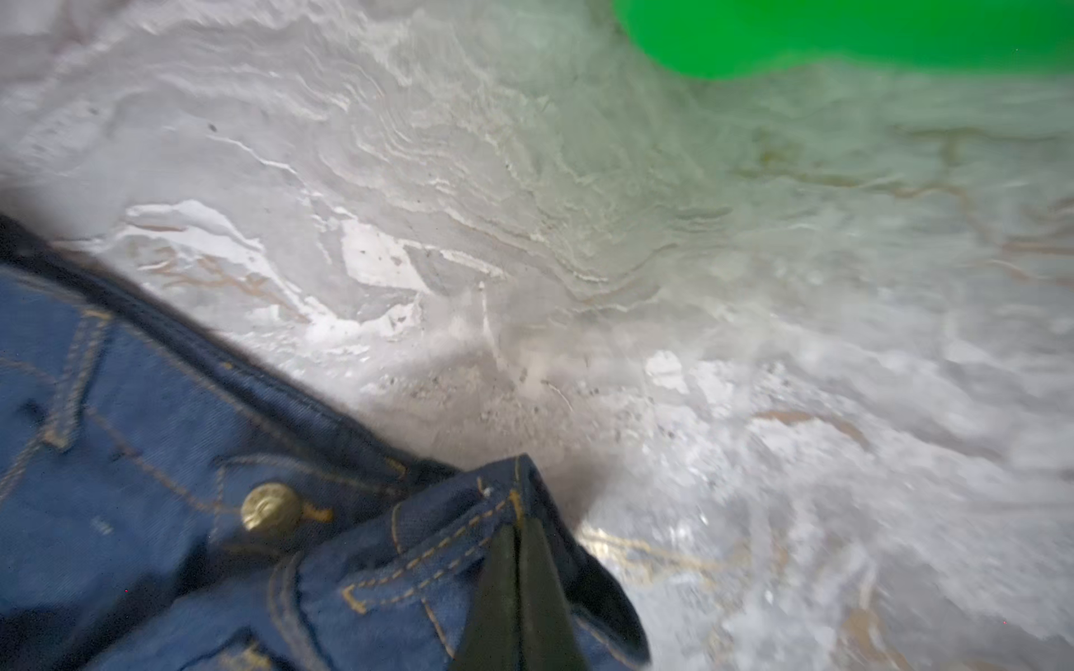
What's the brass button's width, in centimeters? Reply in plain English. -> I'd estimate 2.2 cm.
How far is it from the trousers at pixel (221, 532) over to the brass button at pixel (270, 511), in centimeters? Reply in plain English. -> 2.4 cm or so.
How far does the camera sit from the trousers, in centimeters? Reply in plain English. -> 14.2 cm from the camera.
